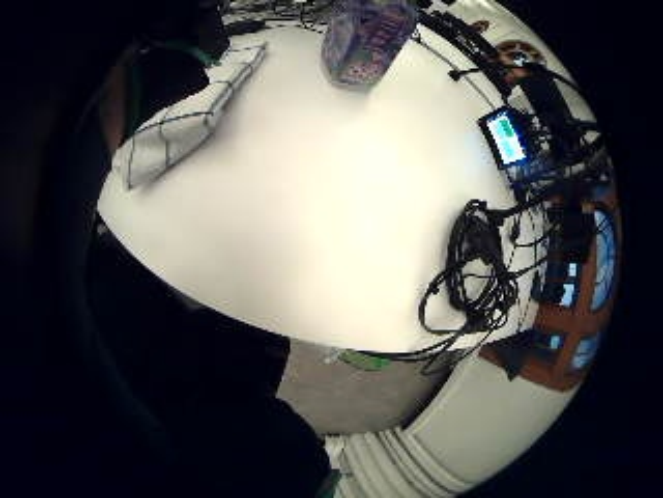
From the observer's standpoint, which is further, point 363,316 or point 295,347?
point 295,347

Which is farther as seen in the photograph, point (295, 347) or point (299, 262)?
point (295, 347)

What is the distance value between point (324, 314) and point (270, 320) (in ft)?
0.175

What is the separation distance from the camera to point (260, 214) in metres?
0.134

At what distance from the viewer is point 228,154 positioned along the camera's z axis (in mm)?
128

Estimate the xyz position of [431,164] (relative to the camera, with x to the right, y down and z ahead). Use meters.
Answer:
(0.125, -0.098, 0.172)

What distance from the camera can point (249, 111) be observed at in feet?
0.428

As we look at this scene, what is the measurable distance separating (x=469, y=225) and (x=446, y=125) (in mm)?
170

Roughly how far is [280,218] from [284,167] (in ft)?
0.169

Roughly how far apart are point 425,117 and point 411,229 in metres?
0.182

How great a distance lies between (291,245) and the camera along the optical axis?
0.457 ft

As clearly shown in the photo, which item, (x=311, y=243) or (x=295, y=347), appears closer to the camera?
(x=311, y=243)

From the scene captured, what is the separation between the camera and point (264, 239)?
0.135m

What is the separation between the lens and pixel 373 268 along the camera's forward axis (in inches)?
6.09

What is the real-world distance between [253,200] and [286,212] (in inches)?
1.35

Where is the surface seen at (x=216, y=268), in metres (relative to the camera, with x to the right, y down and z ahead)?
(-0.114, 0.027, 0.124)

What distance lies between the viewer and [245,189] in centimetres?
13.1

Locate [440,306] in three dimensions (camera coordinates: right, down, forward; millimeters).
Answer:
(140, 89, 176)

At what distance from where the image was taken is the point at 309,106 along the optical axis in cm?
14.4

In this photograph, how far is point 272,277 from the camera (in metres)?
0.135

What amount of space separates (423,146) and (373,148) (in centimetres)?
7.9
